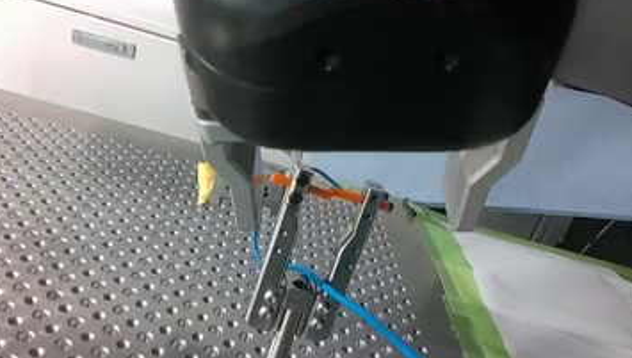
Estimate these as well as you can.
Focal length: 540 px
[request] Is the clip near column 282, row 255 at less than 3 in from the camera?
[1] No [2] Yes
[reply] 1
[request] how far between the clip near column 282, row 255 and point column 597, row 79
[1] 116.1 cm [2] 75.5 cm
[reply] 1
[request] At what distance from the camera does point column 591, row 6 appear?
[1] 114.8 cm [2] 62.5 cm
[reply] 1
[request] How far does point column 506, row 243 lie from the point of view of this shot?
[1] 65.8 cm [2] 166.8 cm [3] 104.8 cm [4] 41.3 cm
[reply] 1
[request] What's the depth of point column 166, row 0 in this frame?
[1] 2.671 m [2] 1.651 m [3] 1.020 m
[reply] 3
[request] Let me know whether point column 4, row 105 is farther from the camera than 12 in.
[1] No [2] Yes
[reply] 2
